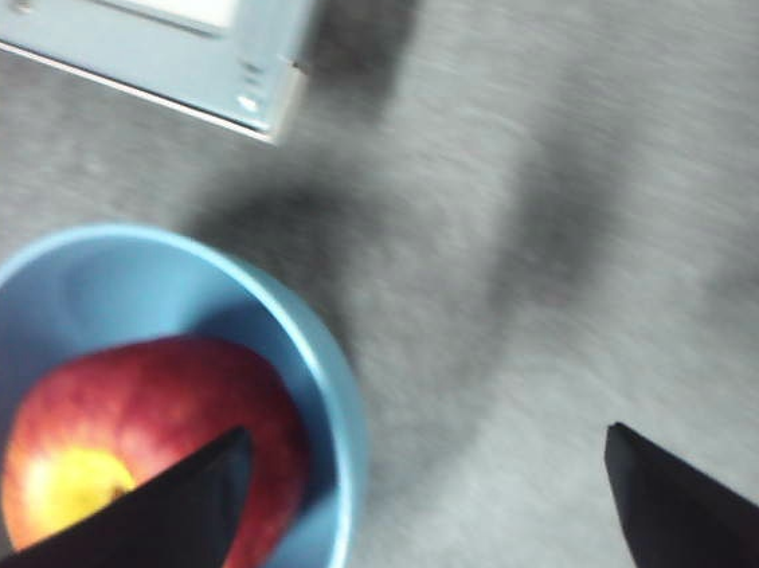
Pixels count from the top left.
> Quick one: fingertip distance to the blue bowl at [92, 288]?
4.6 inches.
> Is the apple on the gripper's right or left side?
Left.
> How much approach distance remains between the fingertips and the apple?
0.5 inches.
